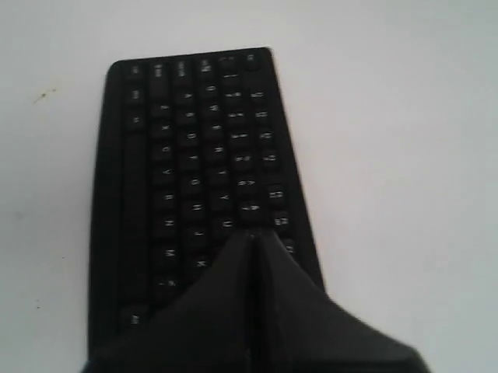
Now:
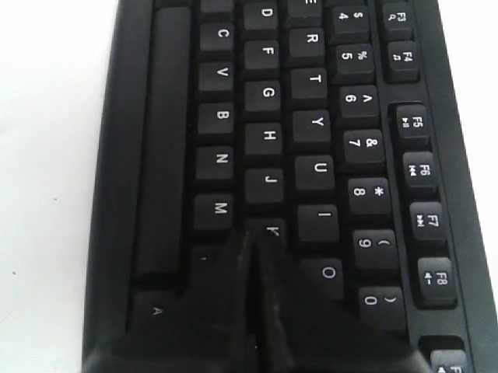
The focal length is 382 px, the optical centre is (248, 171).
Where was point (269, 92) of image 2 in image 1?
[195, 182]
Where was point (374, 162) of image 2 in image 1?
[257, 218]
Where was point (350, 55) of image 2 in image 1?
[240, 158]
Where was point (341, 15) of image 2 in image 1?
[234, 136]
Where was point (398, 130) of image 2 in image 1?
[269, 199]
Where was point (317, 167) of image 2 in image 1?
[225, 224]
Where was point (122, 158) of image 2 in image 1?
[107, 229]
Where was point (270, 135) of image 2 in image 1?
[197, 207]
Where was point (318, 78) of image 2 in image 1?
[223, 172]
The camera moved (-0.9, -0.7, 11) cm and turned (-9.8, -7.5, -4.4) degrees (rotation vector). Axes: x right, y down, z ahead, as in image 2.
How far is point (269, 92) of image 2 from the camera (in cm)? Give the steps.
Same point in image 1: (195, 182)
Lens distortion: small
Corrected for the turn = (195, 182) rotated by (9.8, 7.5, 4.4) degrees = (247, 114)
Disparity in x = 247 - 269 = -22 px
Pixels from centre = 247 - 248 = -1 px
Depth = (focal length * move right - pixels from centre * move ahead) / disparity = (382 * (-0.9) - (-1) * 11) / (-22) = (-343.8 - (-11)) / (-22) = -332.8 / (-22) = 15.1 cm
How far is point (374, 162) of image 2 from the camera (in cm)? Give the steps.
Same point in image 1: (257, 218)
Lens distortion: small
Corrected for the turn = (257, 218) rotated by (9.8, 7.5, 4.4) degrees = (306, 155)
Disparity in x = 306 - 374 = -68 px
Pixels from centre = 306 - 248 = 58 px
Depth = (focal length * move right - pixels from centre * move ahead) / disparity = (382 * (-0.9) - 58 * 11) / (-68) = (-343.8 - 638) / (-68) = -981.8 / (-68) = 14.4 cm
